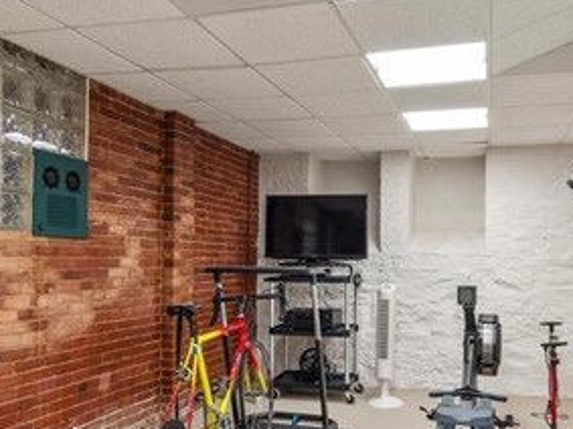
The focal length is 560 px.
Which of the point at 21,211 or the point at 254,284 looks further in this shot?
the point at 254,284

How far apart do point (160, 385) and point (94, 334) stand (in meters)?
0.91

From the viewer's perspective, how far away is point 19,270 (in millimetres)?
3368

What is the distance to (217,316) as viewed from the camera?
3776mm

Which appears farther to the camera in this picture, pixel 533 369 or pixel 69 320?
pixel 533 369

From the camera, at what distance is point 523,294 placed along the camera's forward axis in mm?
5480

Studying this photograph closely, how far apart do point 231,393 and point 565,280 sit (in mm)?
3605

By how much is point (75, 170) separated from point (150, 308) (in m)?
1.30

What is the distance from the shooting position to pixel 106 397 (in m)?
4.00

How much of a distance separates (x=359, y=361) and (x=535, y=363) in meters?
1.85

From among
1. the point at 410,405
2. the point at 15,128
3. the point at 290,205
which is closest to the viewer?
the point at 15,128

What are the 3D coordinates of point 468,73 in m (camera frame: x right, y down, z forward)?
(1.19, -0.89, 3.60)

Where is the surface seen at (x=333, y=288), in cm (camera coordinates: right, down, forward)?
(54, 84, 613)

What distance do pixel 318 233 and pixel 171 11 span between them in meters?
3.45

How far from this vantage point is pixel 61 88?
12.3 ft

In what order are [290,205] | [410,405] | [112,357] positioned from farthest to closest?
[290,205], [410,405], [112,357]

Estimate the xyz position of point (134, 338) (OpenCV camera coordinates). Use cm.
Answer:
(-114, 97, 431)

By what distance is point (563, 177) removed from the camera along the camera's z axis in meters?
5.43

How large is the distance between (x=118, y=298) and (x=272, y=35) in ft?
7.33

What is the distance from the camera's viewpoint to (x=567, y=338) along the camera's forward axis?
206 inches

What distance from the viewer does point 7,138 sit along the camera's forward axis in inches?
132

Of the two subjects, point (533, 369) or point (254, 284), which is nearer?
point (533, 369)

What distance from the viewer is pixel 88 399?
382 centimetres
